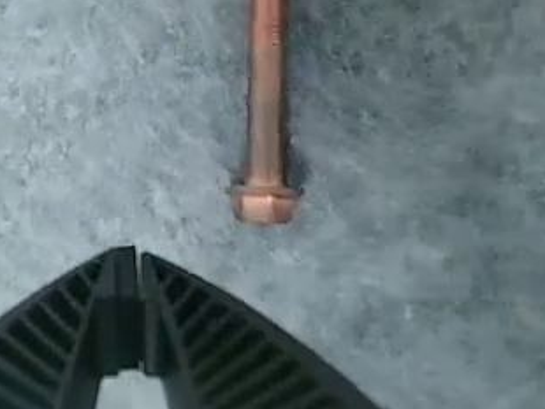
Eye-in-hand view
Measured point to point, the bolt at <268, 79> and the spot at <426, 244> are 6.1 cm apart.
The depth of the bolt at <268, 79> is 20.8 cm.
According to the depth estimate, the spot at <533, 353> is 22.1 cm from the camera.
